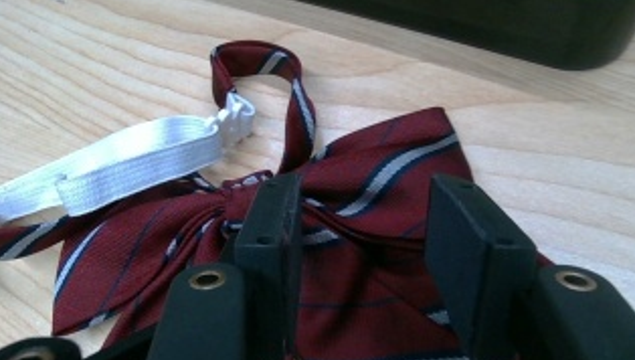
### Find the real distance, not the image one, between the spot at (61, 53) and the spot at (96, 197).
12.3 centimeters

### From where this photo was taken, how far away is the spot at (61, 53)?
21.1 centimeters

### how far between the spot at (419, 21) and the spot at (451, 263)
11.3 centimeters

